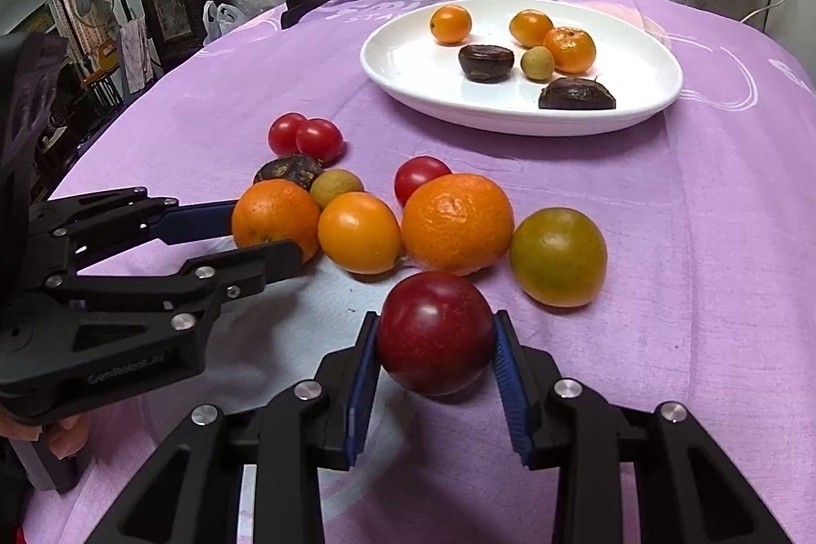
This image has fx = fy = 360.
Measured in 3D, the distance from the dark red plum located at x=436, y=330 to the green-orange fruit located at x=556, y=256 is 2 in.
Looking at the green-orange fruit and the dark red plum, the camera sits closer to the dark red plum.
